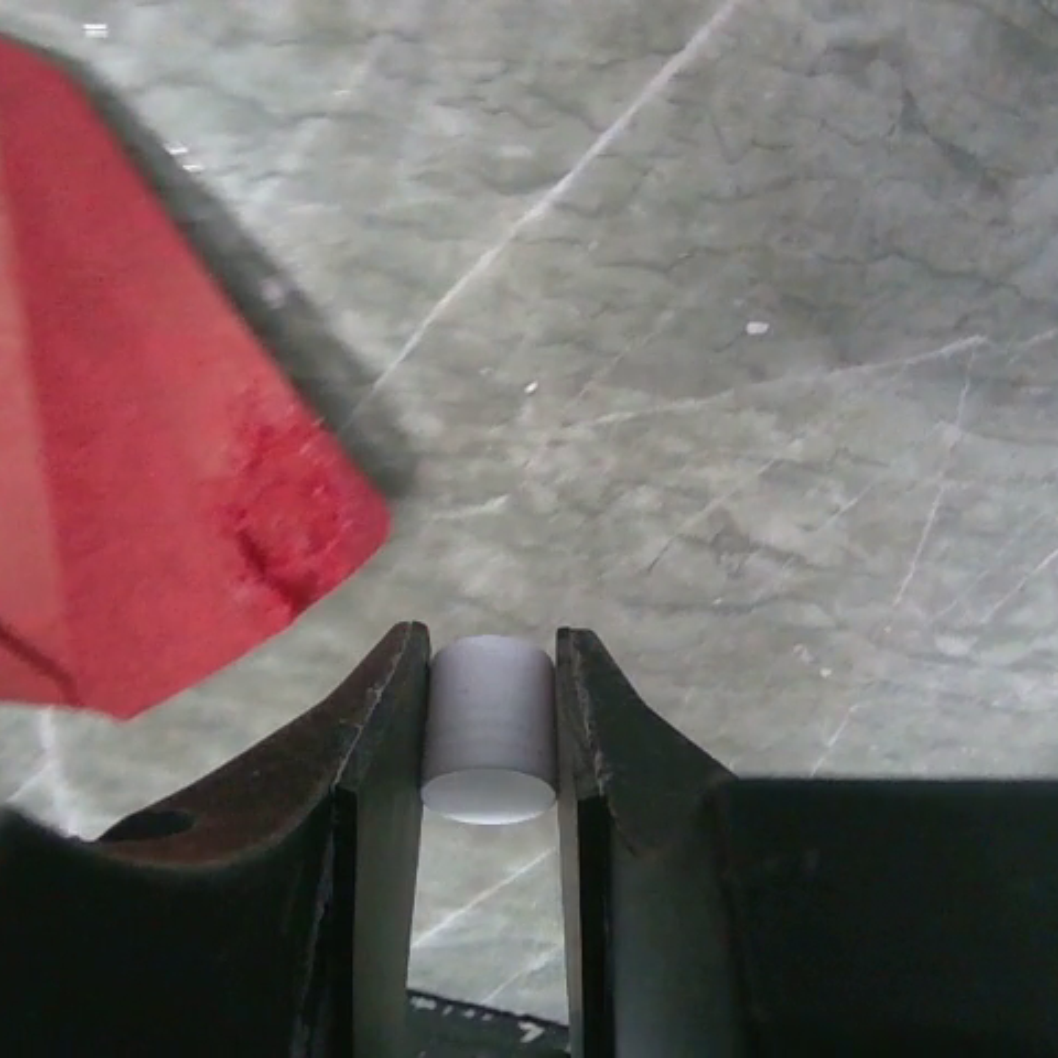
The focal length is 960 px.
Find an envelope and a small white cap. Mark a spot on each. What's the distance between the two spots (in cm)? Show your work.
Envelope: at (20, 508), depth ≈ 22.1 cm
Small white cap: at (488, 761), depth ≈ 12.5 cm
Gap in the image plane ≈ 11.8 cm
Depth gap = 22.1 - 12.5 = 9.6 cm
Distance = √(gap in the image plane² + depth gap²) = √(11.8² + 9.6²) = 15.2 cm
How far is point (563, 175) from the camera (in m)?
0.18
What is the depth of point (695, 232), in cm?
18.6
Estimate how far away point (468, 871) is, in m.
0.29
